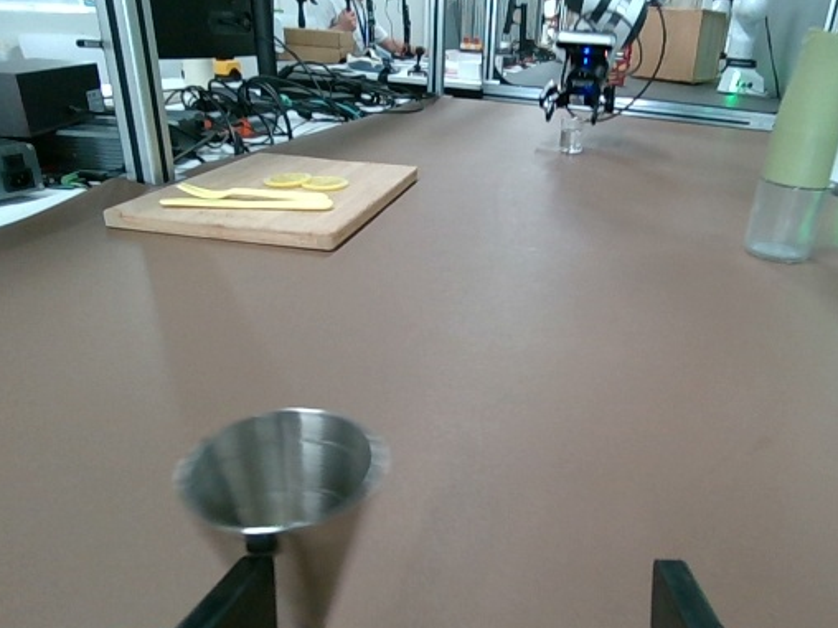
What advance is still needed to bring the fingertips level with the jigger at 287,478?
0.6 centimeters
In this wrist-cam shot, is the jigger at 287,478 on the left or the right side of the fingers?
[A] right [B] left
[B] left
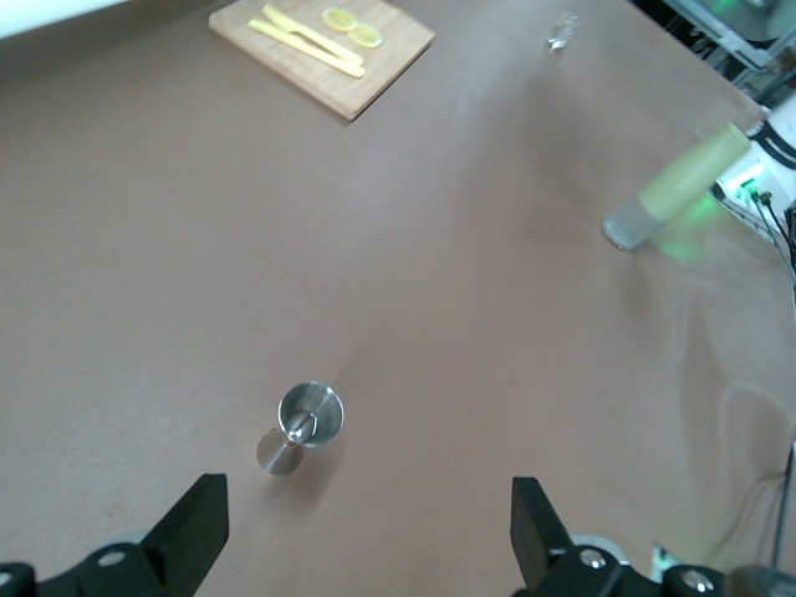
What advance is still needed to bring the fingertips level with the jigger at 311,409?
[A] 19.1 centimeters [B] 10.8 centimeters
[A] 19.1 centimeters
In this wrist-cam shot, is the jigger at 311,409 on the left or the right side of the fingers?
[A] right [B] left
[B] left
